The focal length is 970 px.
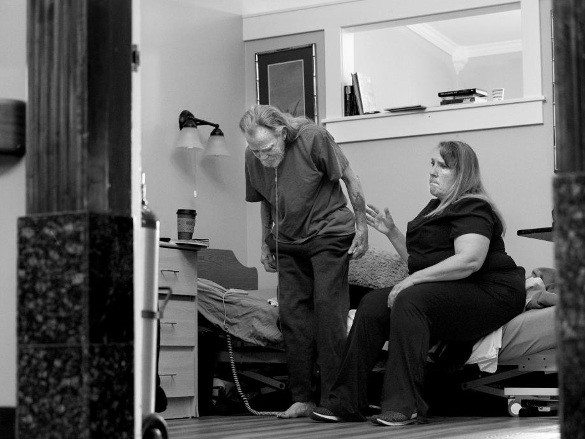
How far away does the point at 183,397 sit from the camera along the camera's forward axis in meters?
4.18

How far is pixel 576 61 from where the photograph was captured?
1.71m

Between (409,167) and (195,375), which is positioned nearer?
(195,375)

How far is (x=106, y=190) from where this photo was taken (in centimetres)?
202

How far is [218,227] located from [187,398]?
172cm

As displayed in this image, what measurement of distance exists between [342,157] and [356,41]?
2.94 metres

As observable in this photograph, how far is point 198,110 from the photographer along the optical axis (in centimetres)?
565

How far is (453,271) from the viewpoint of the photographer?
12.0 feet

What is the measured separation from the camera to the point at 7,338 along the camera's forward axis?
2276 millimetres

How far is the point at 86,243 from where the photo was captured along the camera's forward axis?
1.96m

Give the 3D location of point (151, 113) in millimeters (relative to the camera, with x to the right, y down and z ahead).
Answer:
(-762, -571, 5229)

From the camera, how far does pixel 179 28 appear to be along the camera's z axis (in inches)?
218

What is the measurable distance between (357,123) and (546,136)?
1.09 m

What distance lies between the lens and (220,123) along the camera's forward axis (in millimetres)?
5845

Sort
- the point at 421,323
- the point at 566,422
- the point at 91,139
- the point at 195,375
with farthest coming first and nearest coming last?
the point at 195,375 > the point at 421,323 > the point at 91,139 > the point at 566,422

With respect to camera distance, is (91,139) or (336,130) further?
(336,130)

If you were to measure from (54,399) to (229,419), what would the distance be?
83.1 inches

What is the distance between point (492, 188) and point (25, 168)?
3636 millimetres

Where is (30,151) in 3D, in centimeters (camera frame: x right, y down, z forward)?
(-56, -14, 206)

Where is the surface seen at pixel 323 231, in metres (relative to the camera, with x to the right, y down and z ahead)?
(0.13, 0.05, 3.97)

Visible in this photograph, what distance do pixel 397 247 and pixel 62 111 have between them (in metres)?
2.44

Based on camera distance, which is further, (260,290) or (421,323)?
(260,290)

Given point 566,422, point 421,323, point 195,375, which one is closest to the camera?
point 566,422
